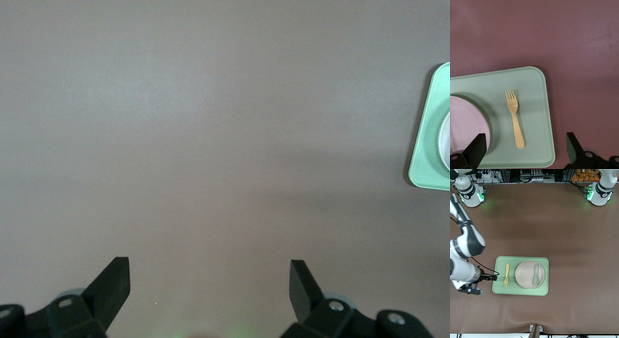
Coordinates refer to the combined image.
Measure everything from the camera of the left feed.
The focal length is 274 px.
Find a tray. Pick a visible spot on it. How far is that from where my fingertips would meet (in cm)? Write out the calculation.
Where the fingertips would meet: pixel (210, 274), depth: about 16.4 cm
Tray: pixel (424, 140), depth: about 58.1 cm
Forward = object depth - fingertip depth = 58.1 - 16.4 = 41.7 cm
Right of the fingertips: about 43.5 cm
Down from the fingertips: about -12.9 cm
Straight-line distance = sqrt(forward^2 + right^2 + down^2) = sqrt(41.7^2 + 43.5^2 + (-12.9)^2) = 61.6 cm
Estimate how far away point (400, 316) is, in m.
0.10
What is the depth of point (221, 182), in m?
0.62
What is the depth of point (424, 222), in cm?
62.2
